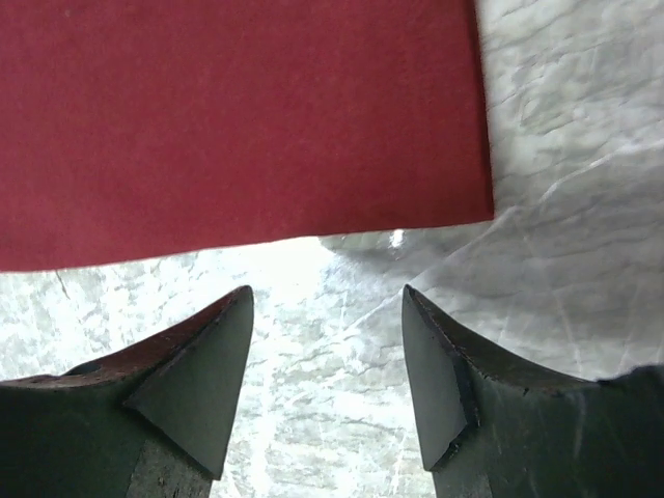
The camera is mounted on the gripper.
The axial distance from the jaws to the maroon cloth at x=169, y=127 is 7.0 centimeters.
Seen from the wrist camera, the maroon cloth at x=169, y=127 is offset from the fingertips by 6.9 centimeters left.
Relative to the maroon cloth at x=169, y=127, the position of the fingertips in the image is lower.
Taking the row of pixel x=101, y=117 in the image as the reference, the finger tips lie below it.
